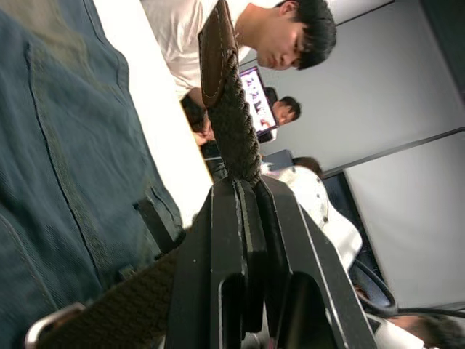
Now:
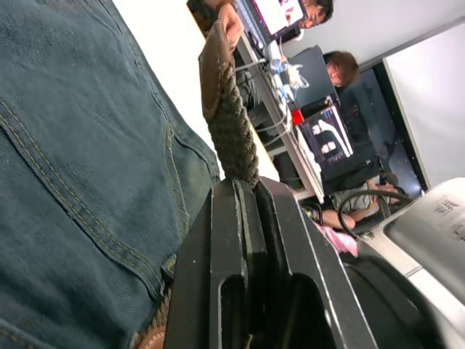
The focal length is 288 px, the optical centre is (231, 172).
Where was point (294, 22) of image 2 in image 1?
[267, 128]
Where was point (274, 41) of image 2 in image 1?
hidden
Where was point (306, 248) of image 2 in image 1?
on the gripper
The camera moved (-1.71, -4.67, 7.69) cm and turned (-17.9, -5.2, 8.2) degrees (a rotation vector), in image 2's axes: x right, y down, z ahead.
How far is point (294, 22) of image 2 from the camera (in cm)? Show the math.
Same point in image 1: (267, 128)
Lens distortion: small
With the camera's turn undone = (267, 128) rotated by (17.9, 5.2, -8.2) degrees = (285, 19)
Shift in x = 285 - 294 = -9 px, too small to triangulate
Depth by eye ≈ 124.0 cm
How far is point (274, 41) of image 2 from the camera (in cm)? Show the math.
Same point in image 1: hidden, so can't triangulate
Depth by eye ≈ 128.5 cm
